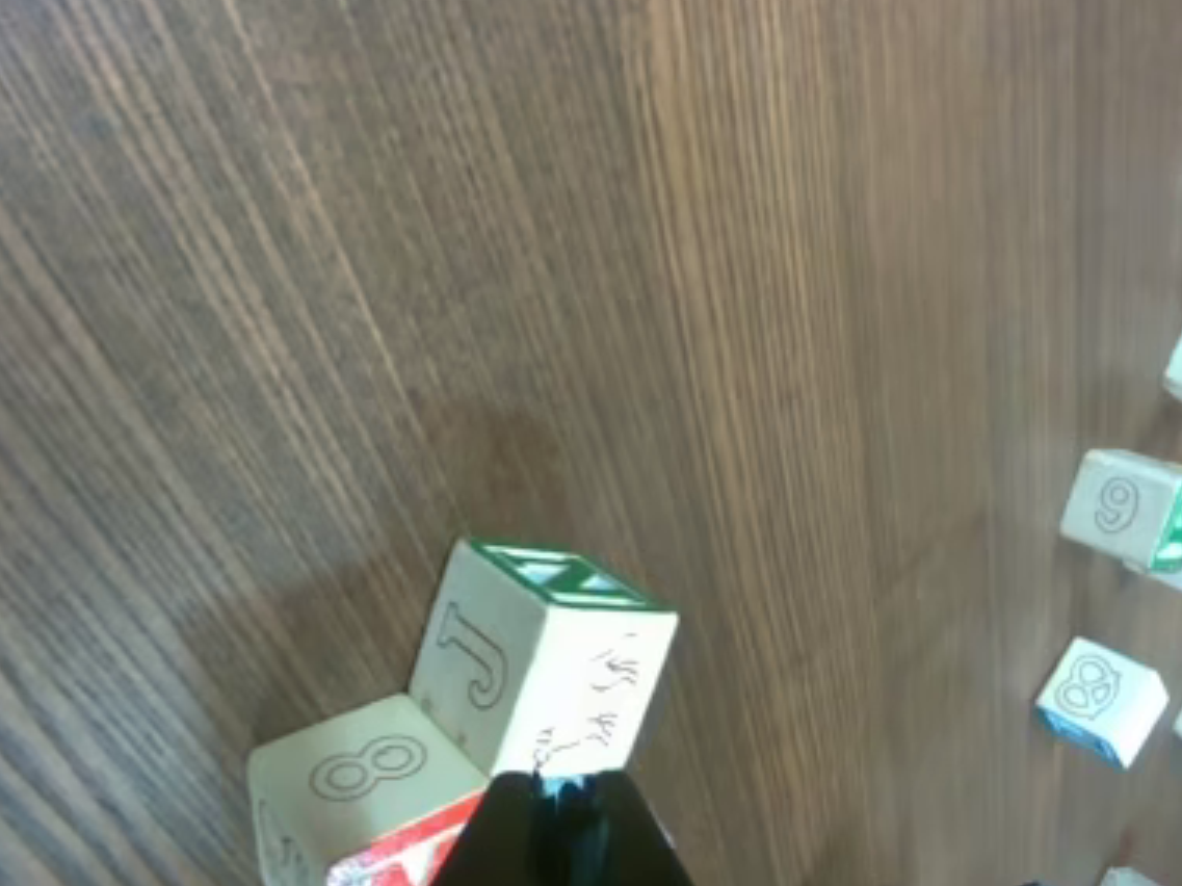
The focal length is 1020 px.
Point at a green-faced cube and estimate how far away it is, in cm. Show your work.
Location: (1136, 510)
Edge pixels: (1117, 556), (1156, 460)
Apparent size = sqrt((1156 - 1117)^2 + (556 - 460)^2) = 104 px
True size ≈ 3.1 cm
Distance = focal length * true size / apparent size = 1020 * 3.1 / 104 = 30.4 cm
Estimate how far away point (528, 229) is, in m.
0.163
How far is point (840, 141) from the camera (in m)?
0.202
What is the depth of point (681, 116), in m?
0.175
